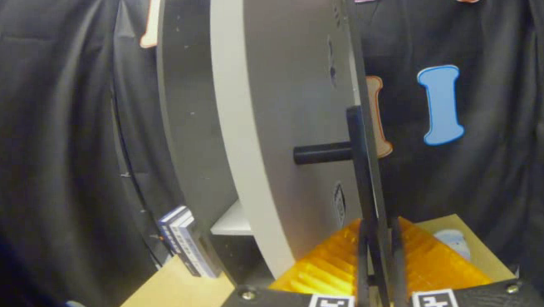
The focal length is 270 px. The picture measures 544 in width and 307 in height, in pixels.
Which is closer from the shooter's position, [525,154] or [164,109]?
[164,109]

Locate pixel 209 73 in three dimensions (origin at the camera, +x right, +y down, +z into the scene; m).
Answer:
(-0.170, -0.217, 0.657)

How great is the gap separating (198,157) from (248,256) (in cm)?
32.9

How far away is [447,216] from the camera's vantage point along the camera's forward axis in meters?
0.828

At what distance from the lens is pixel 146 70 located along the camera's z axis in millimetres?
926

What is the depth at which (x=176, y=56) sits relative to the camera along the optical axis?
1.643 ft

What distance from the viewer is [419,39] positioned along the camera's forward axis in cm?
67.1

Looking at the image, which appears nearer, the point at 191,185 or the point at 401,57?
the point at 191,185

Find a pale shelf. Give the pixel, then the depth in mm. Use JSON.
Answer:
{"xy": [233, 221], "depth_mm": 576}

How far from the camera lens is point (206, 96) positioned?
0.635m

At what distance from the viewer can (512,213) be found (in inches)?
29.83

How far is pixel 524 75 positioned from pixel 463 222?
687 mm

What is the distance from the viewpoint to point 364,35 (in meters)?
0.712

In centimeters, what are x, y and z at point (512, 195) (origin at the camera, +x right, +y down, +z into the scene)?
(88.2, 23.2, 73.3)

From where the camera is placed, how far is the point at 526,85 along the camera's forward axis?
0.591m

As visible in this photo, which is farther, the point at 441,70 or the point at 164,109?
the point at 441,70

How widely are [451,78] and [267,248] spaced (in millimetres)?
848

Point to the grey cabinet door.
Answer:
[263,80]

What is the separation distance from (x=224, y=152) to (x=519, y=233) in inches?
47.95
